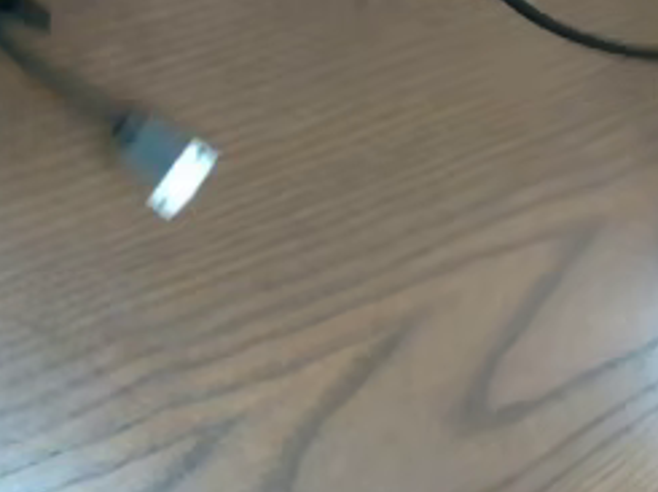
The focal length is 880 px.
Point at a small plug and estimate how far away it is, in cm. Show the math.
Position in the image: (170, 159)
Endpoints: (122, 118), (195, 191)
Apparent size = sqrt((195 - 122)^2 + (191 - 118)^2) = 103 px
True size ≈ 3.3 cm
Distance = focal length * true size / apparent size = 880 * 3.3 / 103 = 28.2 cm
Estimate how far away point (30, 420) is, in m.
0.26
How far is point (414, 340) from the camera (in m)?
0.33
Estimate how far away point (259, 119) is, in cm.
30.6
